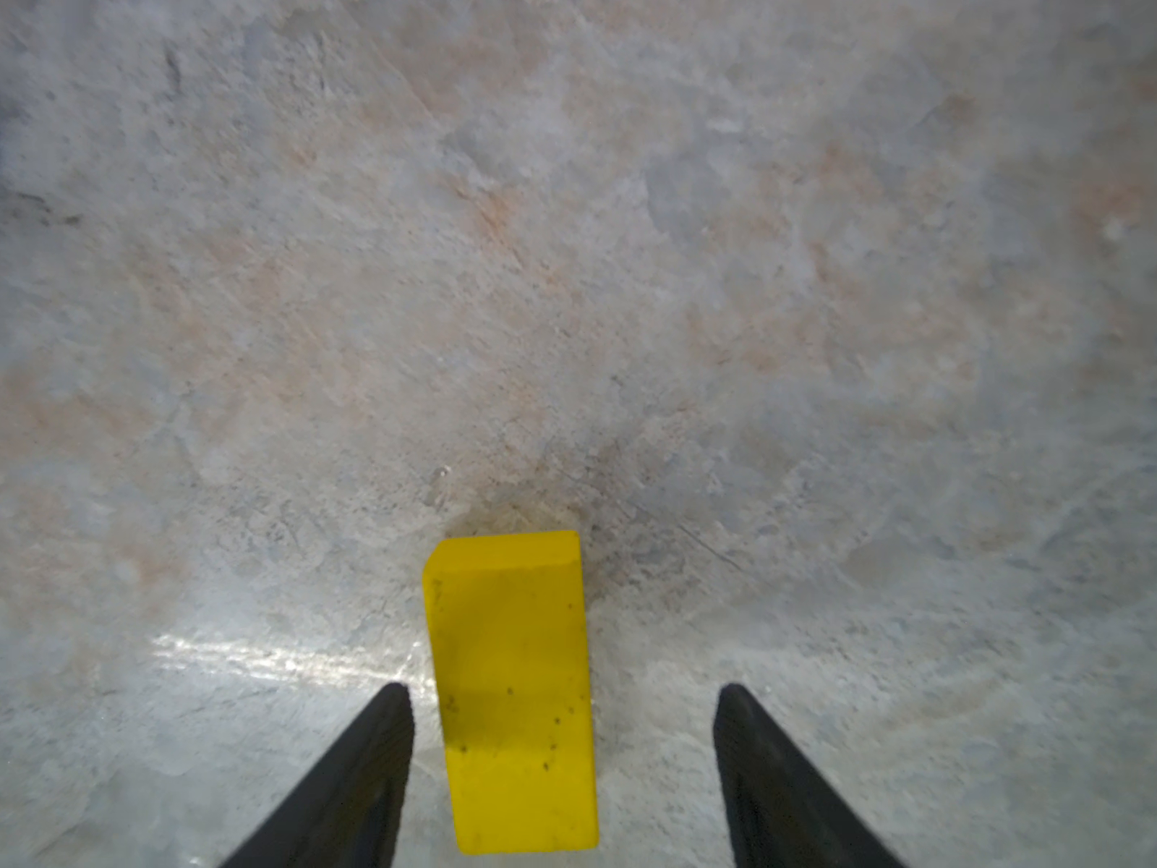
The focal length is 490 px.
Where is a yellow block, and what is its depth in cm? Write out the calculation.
Pixel: (505, 586)
Opposite edges: (439, 699), (589, 688)
Size in the image = √((589 − 439)² + (699 − 688)²) = 150 px
True size ≈ 3.0 cm
Distance from the camera = focal length × true size ÷ size in the image = 490 × 3.0 ÷ 150 = 9.8 cm
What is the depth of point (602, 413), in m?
0.103
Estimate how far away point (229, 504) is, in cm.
10.7
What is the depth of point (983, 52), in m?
0.091
